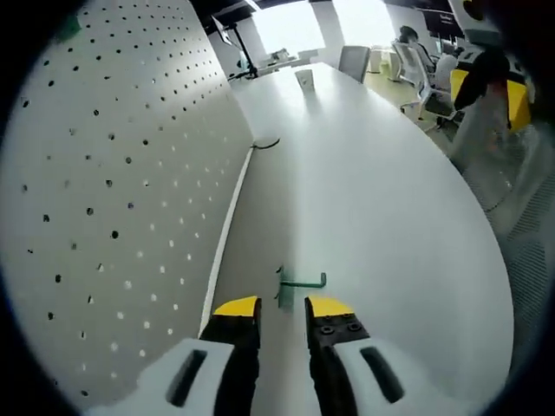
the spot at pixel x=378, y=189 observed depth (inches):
8
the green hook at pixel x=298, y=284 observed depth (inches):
6
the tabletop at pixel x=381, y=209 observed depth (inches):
7
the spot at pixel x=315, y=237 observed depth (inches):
8
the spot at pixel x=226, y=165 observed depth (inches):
10
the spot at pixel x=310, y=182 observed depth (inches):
10
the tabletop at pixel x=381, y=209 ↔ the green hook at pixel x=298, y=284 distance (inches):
5
